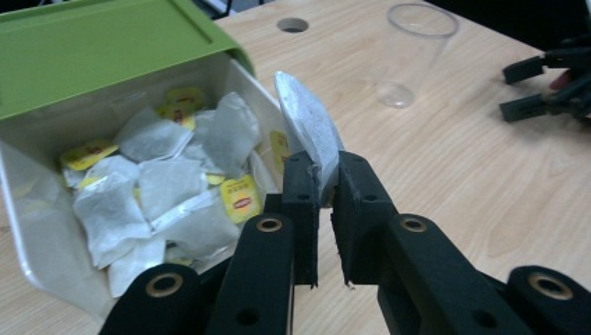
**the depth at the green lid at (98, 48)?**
0.188 meters.

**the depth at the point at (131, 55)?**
0.182 meters.

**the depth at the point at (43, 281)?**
0.122 meters.

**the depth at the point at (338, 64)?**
0.408 meters.

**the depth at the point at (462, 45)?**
0.455 meters.

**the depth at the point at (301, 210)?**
0.079 meters.

